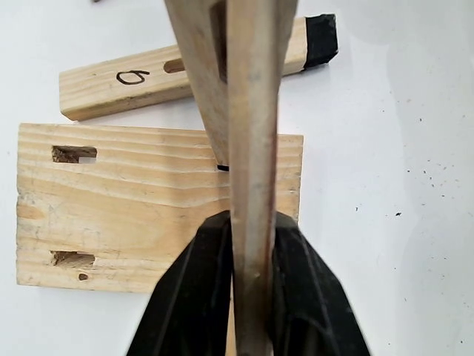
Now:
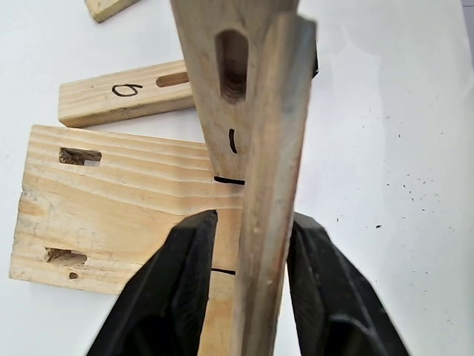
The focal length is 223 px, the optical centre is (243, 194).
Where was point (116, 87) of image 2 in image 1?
[121, 75]
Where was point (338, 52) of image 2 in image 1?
[355, 29]
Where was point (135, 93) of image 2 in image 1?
[141, 80]
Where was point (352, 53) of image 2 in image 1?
[370, 30]
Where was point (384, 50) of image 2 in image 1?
[403, 26]
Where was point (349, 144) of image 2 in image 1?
[368, 130]
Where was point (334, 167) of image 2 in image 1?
[353, 155]
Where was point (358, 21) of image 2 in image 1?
out of view
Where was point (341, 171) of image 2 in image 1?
[360, 158]
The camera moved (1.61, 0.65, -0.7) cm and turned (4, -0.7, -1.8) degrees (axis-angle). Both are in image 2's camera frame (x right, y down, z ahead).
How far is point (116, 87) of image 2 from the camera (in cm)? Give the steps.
In image 1: (121, 75)
Lens distortion: small
Corrected for the turn = (121, 75) rotated by (-4, 0.7, 1.8) degrees = (132, 91)
Parallax in x = 132 - 116 = 16 px
Pixels from centre = 132 - 243 = -111 px
Depth = (focal length * move right - pixels from centre * move ahead) / parallax = (223 * 1.61 - (-111) * (-0.7)) / 16 = (359.03 - 77.7) / 16 = 281.33 / 16 = 17.6 cm
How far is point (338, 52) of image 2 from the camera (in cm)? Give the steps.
In image 1: (355, 29)
Lens distortion: small
Corrected for the turn = (355, 29) rotated by (-4, 0.7, 1.8) degrees = (358, 54)
Parallax in x = 358 - 338 = 20 px
Pixels from centre = 358 - 243 = 115 px
Depth = (focal length * move right - pixels from centre * move ahead) / parallax = (223 * 1.61 - 115 * (-0.7)) / 20 = (359.03 - (-80.5)) / 20 = 439.53 / 20 = 22.0 cm
